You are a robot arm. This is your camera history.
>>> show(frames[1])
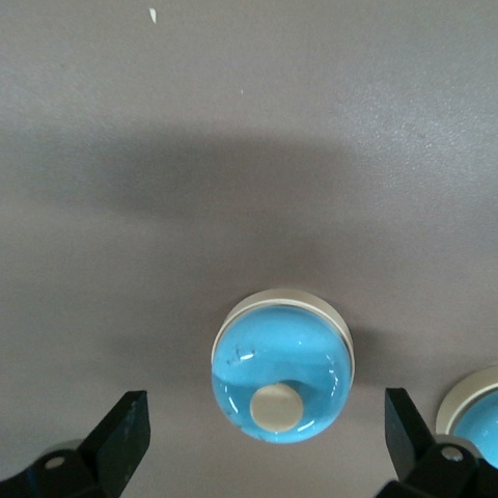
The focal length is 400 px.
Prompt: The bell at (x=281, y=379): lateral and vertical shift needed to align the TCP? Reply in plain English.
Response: The end effector points straight at the bell at (x=281, y=379) after shifting 0.6 centimetres to the right and 1.3 centimetres up.

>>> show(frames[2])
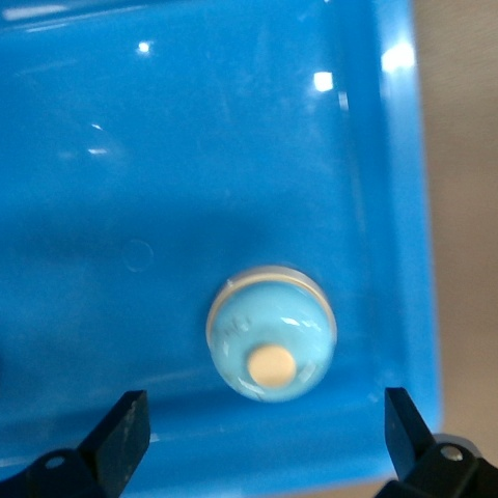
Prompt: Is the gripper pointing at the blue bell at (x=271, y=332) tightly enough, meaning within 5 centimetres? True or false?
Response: True.

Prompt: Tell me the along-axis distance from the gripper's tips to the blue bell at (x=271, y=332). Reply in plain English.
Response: Measured along the approach axis, the fingertips are short of the blue bell at (x=271, y=332) by 1.8 centimetres.

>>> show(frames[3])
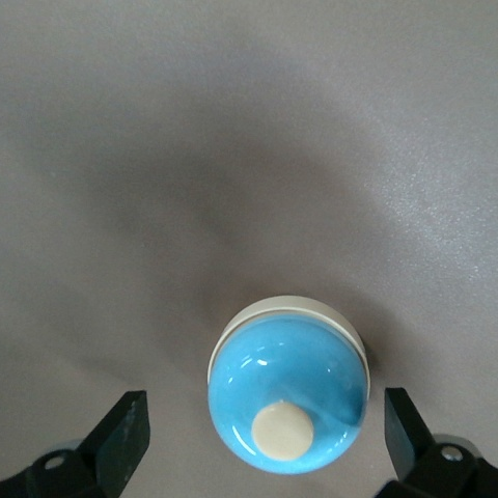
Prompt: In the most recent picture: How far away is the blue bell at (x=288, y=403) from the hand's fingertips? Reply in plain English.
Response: The Euclidean distance from the gripper fingertips to the blue bell at (x=288, y=403) is 4.1 centimetres.

